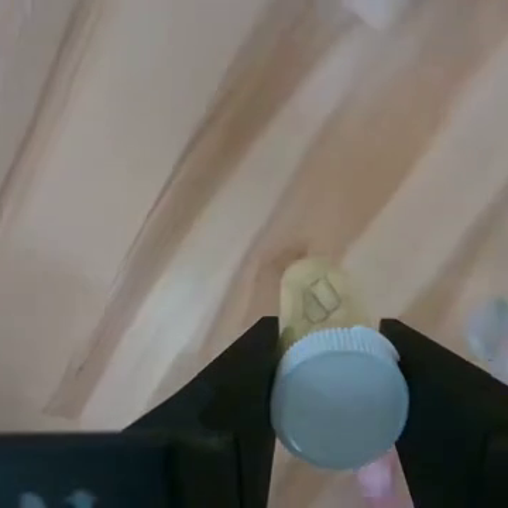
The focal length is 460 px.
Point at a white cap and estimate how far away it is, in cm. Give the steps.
Location: (339, 388)
Edges: (340, 329), (340, 469)
Size in pixels = 469 - 329 = 140 px
Physical size: about 2.6 cm
Depth = focal length * physical size / size in pixels = 460 * 2.6 / 140 = 8.5 cm
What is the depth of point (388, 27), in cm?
17.5
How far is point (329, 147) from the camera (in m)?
0.192
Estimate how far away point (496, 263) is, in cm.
22.6
